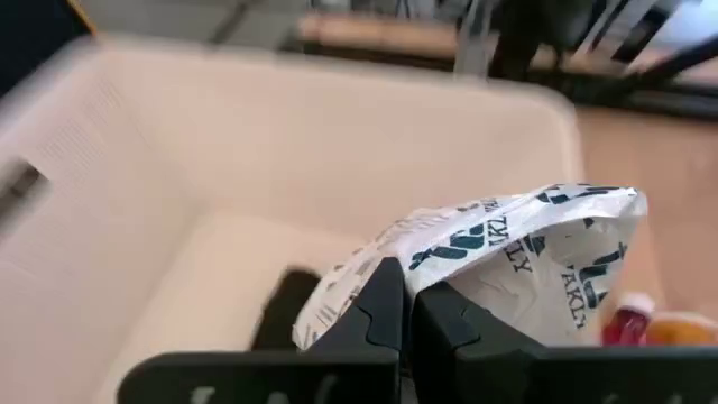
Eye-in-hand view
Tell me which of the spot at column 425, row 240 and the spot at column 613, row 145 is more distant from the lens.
The spot at column 613, row 145.
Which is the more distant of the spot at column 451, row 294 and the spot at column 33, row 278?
The spot at column 33, row 278.
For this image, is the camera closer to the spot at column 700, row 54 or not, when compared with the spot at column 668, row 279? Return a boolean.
False
